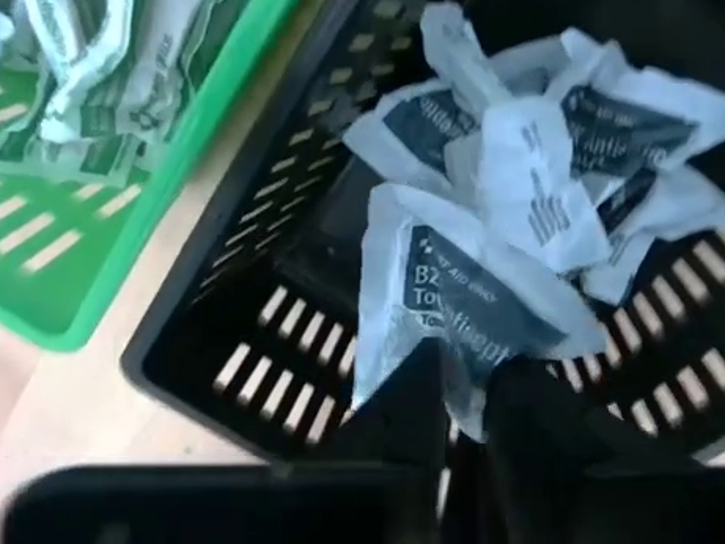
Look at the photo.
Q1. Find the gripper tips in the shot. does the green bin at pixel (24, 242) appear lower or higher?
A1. Higher.

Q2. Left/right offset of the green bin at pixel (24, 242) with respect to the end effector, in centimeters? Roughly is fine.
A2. 10 centimetres left.

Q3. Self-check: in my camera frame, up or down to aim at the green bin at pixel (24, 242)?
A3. Up.

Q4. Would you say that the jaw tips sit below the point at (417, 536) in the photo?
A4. No.

